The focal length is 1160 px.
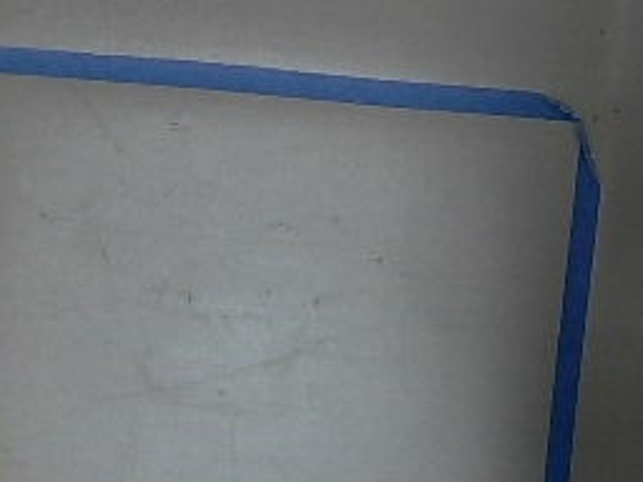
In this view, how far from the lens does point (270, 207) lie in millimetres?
459

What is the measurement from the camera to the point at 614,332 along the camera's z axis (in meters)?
0.447

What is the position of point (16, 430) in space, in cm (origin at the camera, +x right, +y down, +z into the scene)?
(-12.0, 7.6, 48.7)

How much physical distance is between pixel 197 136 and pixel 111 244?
54 mm

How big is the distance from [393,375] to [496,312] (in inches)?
1.90

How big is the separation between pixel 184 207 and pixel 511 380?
144mm

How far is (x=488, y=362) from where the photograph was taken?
1.497 feet

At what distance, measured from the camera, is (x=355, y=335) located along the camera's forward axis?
18.19 inches

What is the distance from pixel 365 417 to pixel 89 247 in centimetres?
12.6

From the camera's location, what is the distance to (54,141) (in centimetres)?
46.7

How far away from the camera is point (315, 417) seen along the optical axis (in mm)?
469

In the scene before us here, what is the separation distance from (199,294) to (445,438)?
11.2cm

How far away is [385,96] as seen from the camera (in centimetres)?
44.6

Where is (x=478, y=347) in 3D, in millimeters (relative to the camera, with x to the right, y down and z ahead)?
(62, 42, 456)

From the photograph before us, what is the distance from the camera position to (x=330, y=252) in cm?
45.8

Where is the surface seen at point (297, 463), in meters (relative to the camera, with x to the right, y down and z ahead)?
(-0.009, 0.090, 0.474)

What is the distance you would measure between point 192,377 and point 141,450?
3.7cm

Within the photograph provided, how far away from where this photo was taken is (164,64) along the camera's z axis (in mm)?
456
